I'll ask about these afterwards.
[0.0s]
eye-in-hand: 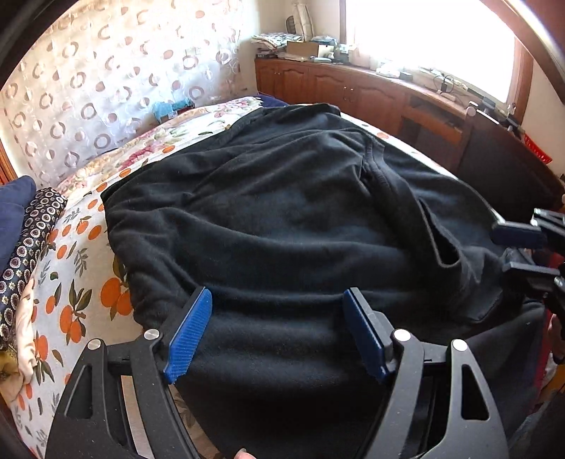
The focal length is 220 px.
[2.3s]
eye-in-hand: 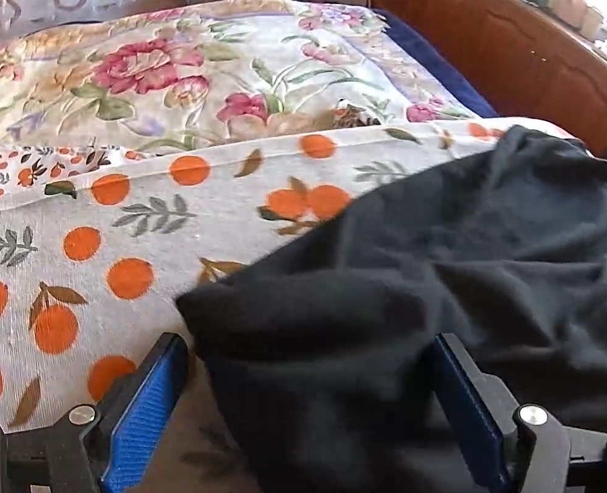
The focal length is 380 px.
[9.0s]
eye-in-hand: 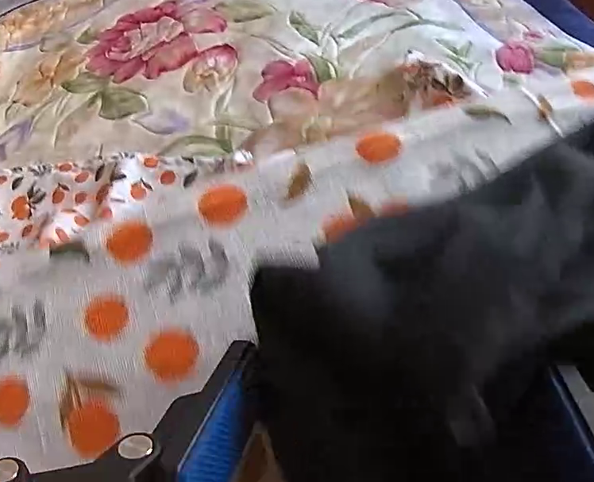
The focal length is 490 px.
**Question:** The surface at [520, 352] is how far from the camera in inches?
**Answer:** Its depth is about 3.9 inches.

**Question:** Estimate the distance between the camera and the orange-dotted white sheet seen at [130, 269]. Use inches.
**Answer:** Close to 7.0 inches.

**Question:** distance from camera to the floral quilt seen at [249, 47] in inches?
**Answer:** It's roughly 28.7 inches from the lens.

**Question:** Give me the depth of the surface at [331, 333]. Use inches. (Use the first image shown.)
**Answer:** Somewhere near 4.0 inches.

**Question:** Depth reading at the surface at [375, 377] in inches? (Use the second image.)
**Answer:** It's 4.4 inches away.

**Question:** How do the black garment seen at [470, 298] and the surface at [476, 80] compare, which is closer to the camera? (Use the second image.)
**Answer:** I'd say the black garment seen at [470, 298].

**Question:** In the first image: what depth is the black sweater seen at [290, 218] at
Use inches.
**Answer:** Approximately 5.9 inches.

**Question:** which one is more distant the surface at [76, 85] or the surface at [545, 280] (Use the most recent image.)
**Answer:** Farther: the surface at [76, 85]

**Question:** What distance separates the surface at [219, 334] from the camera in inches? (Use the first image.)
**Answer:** Approximately 3.9 inches.

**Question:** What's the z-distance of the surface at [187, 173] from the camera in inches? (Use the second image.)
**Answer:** Estimated at 6.9 inches.

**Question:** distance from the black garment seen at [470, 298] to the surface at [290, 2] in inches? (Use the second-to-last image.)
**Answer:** I get 46.0 inches.

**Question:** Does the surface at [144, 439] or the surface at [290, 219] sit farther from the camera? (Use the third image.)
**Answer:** The surface at [290, 219], by depth.

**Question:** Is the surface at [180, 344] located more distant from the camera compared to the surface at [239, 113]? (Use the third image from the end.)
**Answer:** no

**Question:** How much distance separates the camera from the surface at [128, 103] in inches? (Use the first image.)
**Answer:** Close to 46.3 inches.

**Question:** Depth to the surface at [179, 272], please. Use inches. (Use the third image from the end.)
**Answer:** Somewhere near 4.7 inches.

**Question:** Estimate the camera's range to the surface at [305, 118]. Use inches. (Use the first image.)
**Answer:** Approximately 10.5 inches.

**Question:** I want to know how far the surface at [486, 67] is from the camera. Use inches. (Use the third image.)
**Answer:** Estimated at 27.0 inches.

